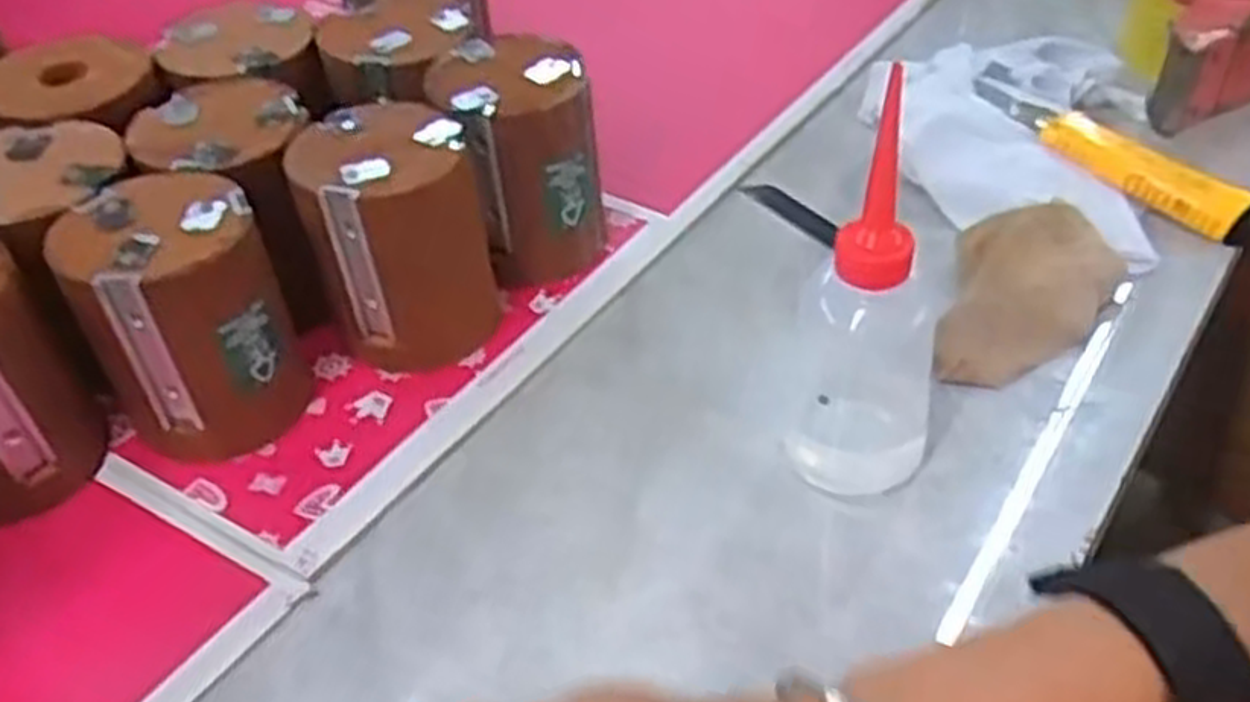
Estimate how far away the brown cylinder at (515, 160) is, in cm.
57.7
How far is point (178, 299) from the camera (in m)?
0.46
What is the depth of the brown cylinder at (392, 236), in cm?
53.1
